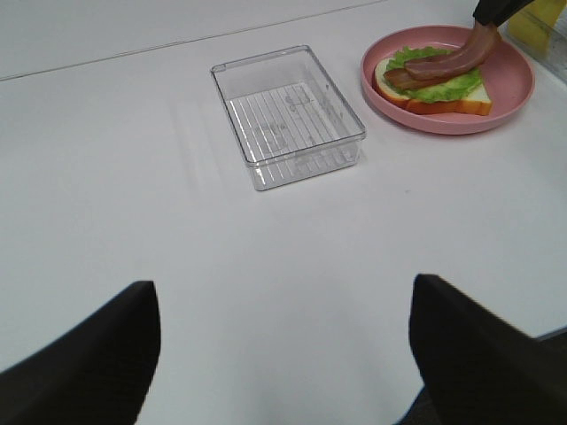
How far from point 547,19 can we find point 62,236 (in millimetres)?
638

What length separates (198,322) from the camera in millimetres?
382

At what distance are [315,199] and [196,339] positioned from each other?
18.6 cm

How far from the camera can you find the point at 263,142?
0.530 m

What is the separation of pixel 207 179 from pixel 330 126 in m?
0.166

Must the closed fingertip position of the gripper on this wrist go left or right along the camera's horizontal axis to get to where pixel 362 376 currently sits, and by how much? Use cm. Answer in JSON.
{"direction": "right", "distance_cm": 6.3}

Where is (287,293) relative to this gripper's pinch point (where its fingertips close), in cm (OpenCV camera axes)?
(0.5, 5.9, 27.5)

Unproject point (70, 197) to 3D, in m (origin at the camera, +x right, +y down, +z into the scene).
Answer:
(-0.234, 0.004, 0.488)

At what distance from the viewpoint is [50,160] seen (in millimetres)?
527

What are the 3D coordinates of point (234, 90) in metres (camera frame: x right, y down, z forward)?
(-0.063, -0.137, 0.584)

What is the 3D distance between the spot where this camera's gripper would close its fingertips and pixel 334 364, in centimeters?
25.8

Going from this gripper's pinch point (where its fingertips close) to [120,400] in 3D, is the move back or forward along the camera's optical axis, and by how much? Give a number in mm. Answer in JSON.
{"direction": "back", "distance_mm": 27}

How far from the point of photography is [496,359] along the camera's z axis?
7.9 cm

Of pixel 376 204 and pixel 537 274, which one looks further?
pixel 376 204

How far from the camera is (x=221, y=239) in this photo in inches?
17.28

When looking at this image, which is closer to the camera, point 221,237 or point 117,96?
point 221,237

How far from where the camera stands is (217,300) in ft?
1.296

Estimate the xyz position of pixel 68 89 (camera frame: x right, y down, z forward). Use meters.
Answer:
(-0.300, -0.146, 0.621)

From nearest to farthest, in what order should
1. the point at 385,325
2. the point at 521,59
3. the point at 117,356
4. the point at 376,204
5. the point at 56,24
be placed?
the point at 117,356, the point at 385,325, the point at 376,204, the point at 521,59, the point at 56,24

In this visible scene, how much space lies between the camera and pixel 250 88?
588mm

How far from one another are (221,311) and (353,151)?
0.220 m

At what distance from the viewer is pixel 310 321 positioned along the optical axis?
0.377 m

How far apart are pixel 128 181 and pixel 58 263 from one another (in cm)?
11.5

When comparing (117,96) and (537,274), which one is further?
(117,96)

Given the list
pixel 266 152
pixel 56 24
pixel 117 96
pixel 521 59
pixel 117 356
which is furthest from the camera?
pixel 56 24

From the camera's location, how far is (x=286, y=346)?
0.364 metres

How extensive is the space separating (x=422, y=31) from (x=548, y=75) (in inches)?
6.91
